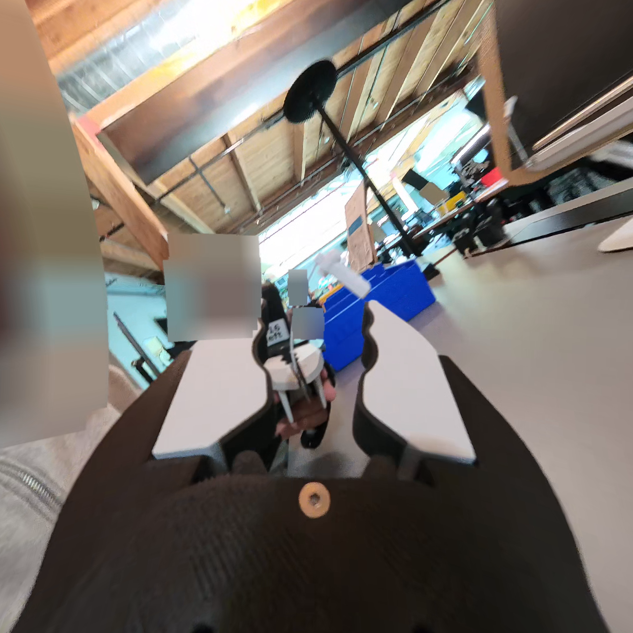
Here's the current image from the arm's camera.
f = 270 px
(1) Depth estimate for pixel (225, 8), please. Tell me briefly.
Solution: Measured from the camera, pixel (225, 8) is 1.617 m away.
(2) Can you tell how much farther the camera is from pixel (446, 28) than from pixel (541, 18)? Tell me briefly.
Solution: Pixel (446, 28) is farther from the camera than pixel (541, 18) by 4.521 m.
(3) What distance is pixel (467, 341) from the camera at? Tell me briefly.
Solution: Pixel (467, 341) has a depth from the camera of 0.347 m.
(4) Which lies at the greater depth: pixel (632, 147) or pixel (447, 227)? Tell me briefly.
Solution: Of pixel (632, 147) and pixel (447, 227), the more distant from the viewpoint is pixel (447, 227).
(5) Report the depth value at pixel (624, 345). Tell me briefly.
Solution: Along the camera's viewing axis, pixel (624, 345) is 0.201 m out.
(6) Checking: how far is pixel (467, 341) from pixel (632, 147)? Tell me briefly.
Solution: The distance separating pixel (467, 341) and pixel (632, 147) is roughly 0.270 m.
(7) dist pixel (225, 8) to pixel (446, 28)? Tell me briefly.
Solution: The Euclidean distance from pixel (225, 8) to pixel (446, 28) measures 5.452 m.
